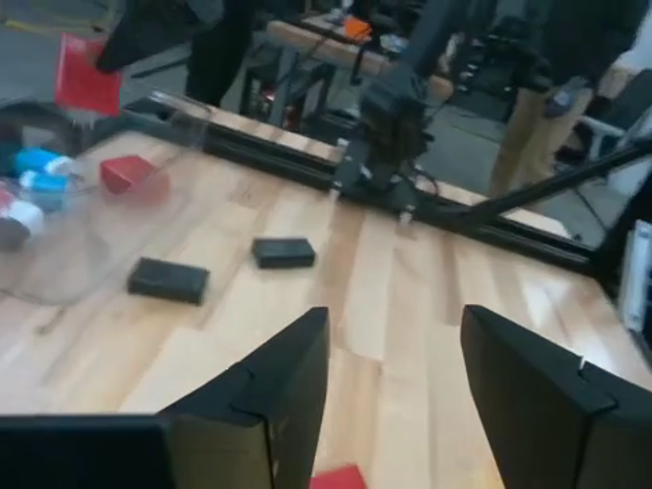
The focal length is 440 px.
Relative to where the gripper currently aims, the small red plug block at (88,87) lies 23.8cm left and 5.8cm up.
The forward offset of the small red plug block at (88,87) from the gripper's fingertips along the approach axis is 28.9cm.
